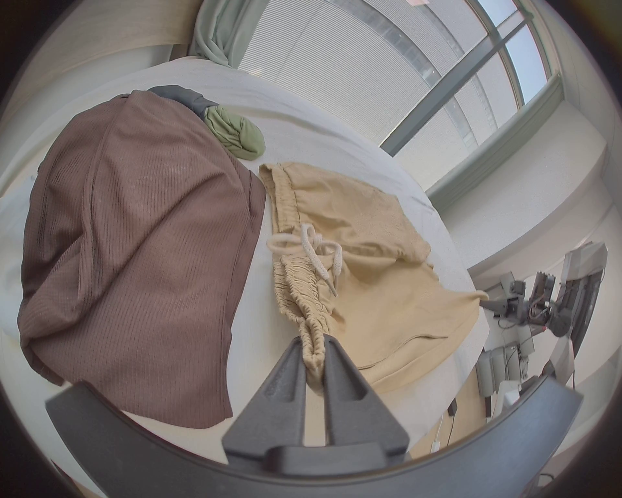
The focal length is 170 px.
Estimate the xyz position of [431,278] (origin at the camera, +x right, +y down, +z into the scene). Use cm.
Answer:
(31.1, 7.4, 37.4)

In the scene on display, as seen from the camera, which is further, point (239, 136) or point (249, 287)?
point (239, 136)

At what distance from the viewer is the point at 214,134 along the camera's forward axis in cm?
20.7

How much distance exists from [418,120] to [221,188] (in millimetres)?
1570

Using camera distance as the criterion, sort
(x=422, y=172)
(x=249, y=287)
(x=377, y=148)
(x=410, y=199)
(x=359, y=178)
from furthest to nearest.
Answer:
(x=422, y=172), (x=377, y=148), (x=410, y=199), (x=359, y=178), (x=249, y=287)

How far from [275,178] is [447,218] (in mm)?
2178

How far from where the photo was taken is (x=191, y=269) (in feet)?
0.40

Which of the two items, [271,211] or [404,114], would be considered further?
[404,114]

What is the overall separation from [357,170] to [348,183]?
0.20 m

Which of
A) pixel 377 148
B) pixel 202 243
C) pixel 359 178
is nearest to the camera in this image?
pixel 202 243

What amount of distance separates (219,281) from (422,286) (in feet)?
1.25

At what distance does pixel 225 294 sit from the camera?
5.32 inches

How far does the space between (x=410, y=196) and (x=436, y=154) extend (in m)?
1.05

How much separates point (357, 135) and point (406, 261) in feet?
2.89

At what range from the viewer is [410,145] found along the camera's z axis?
3.847ft

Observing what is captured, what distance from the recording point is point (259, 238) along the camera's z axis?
197mm

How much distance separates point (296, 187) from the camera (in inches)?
9.35

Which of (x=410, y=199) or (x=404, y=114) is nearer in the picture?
(x=410, y=199)

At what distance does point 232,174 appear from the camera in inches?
7.29

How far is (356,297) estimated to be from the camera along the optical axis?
0.21 meters

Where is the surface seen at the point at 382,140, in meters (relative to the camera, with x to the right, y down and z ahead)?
(0.619, -0.952, 1.237)

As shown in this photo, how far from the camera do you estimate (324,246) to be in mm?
170

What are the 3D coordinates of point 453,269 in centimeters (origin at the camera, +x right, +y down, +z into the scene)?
(60.9, 8.6, 58.4)
